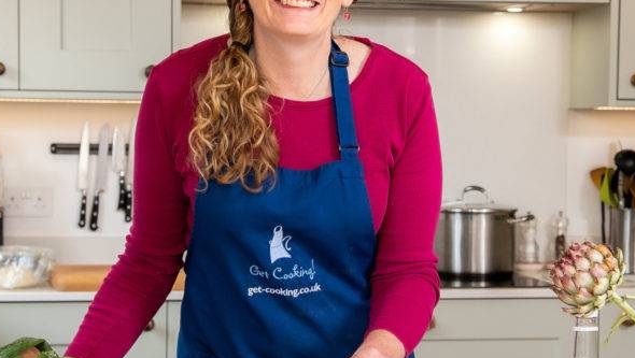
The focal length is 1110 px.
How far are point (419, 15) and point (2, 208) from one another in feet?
4.91

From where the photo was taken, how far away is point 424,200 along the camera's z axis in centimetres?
184

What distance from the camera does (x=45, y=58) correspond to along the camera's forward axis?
10.7ft

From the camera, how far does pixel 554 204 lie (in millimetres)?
3823

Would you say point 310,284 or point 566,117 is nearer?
point 310,284

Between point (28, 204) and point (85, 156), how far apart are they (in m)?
0.27

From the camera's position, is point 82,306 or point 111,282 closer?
point 111,282

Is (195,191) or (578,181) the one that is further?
(578,181)

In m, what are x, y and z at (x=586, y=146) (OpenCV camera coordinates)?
(0.92, -0.11, 3.84)

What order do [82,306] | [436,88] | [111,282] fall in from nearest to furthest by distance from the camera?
1. [111,282]
2. [82,306]
3. [436,88]

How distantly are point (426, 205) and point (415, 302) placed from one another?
0.59 ft

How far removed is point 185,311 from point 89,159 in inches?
68.5

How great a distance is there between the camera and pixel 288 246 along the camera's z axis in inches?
72.3

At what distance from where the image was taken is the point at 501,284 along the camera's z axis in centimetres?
334

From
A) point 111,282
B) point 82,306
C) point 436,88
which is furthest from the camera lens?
point 436,88

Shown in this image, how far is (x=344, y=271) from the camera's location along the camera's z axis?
185 centimetres

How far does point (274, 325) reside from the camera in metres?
1.85

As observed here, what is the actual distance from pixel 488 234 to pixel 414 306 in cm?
169

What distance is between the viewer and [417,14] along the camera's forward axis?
3.72 metres

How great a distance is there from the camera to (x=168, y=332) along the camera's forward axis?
10.4 ft

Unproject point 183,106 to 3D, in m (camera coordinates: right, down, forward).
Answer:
(-0.22, -0.12, 1.85)

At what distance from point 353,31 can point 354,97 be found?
6.19 feet

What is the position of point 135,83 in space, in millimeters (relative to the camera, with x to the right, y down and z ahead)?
(-542, -285, 3297)
